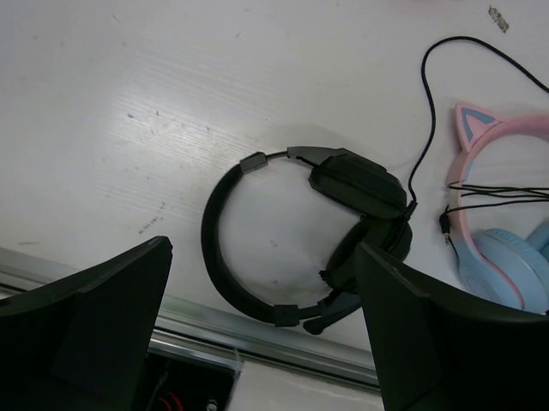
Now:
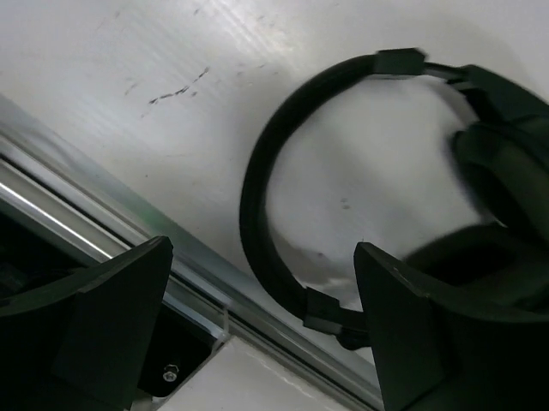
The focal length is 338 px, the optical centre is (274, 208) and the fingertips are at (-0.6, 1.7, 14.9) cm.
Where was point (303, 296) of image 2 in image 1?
[269, 309]
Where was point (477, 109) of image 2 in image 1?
[309, 163]
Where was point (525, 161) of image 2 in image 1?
[333, 180]
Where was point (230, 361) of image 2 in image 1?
[250, 383]
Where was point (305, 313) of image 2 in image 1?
[275, 319]
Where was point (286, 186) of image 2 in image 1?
[234, 248]
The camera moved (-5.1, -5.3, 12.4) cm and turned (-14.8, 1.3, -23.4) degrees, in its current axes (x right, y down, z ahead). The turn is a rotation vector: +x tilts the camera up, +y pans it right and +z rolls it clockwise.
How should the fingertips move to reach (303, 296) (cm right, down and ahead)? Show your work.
In image 1: (269, 309)
Lens distortion: small
With the camera's turn undone = (269, 309) rotated by (14.8, -1.3, 23.4) degrees = (241, 210)
Disparity in y = 210 - 296 = -86 px
Pixels from centre = 210 - 208 = 2 px
Depth = (focal length * move down - pixels from centre * move ahead) / disparity = (338 * (-5.3) - 2 * 12.4) / (-86) = (-1791.4 - 24.8) / (-86) = -1816.2 / (-86) = 21.1 cm
Right of the camera = (x - centre x) * depth / focal length = (303 - 274) * 21.1 / 338 = 1.8 cm
Down from the camera = (y - centre y) * depth / focal length = (296 - 208) * 21.1 / 338 = 5.5 cm
Offset = (right, down, depth) - fingertips = (1.8, 5.5, 21.1) - (-0.6, 1.7, 14.9) = (2.4, 3.8, 6.2) cm
Between the fingers? no
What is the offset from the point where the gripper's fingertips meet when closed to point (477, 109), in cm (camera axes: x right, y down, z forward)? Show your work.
In image 1: (309, 163)
Lens distortion: small
With the camera's turn undone = (309, 163) rotated by (14.8, -1.3, 23.4) degrees = (338, 89)
Disparity in x = 338 - 477 = -139 px
Pixels from centre = 338 - 274 = 64 px
Depth = (focal length * move right - pixels from centre * move ahead) / disparity = (338 * (-5.1) - 64 * 12.4) / (-139) = (-1723.8 - 793.6) / (-139) = -2517.4 / (-139) = 18.1 cm
Right of the camera ≈ 11.0 cm
Down from the camera ≈ -5.4 cm
Offset = (right, down, depth) - fingertips = (11.0, -5.4, 18.1) - (-0.6, 1.7, 14.9) = (11.6, -7.1, 3.2) cm
Between the fingers? no
